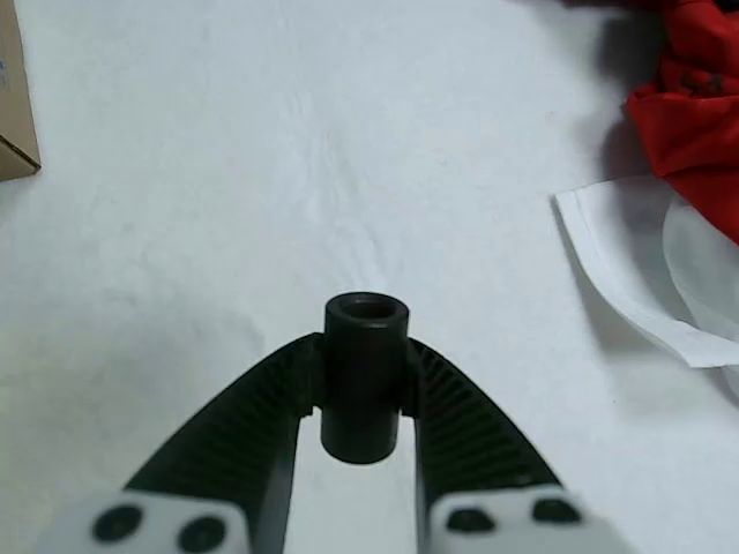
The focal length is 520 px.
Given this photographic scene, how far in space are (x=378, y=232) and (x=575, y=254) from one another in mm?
104

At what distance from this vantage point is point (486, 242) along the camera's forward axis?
0.891 ft

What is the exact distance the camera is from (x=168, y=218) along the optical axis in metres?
0.268

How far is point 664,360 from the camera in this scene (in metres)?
0.260

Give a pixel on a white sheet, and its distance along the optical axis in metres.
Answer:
(629, 271), 0.268 metres

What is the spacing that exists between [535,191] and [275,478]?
0.229m

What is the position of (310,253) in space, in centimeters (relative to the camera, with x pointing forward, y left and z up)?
(26.6, 3.5, 1.2)

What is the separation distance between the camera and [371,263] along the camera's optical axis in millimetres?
266

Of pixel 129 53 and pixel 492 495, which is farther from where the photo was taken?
pixel 129 53

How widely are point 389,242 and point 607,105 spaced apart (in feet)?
0.485

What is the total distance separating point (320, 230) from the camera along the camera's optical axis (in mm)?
270

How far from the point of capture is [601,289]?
0.872 ft

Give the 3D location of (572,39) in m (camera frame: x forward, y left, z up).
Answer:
(0.303, -0.112, 0.138)

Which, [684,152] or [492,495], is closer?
[492,495]

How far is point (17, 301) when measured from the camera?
255 millimetres

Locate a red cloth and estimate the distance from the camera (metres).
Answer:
(692, 80), 0.248 metres

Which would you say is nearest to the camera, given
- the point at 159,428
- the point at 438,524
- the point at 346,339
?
the point at 438,524

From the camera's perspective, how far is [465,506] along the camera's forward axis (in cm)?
7.9

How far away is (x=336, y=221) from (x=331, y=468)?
121 mm
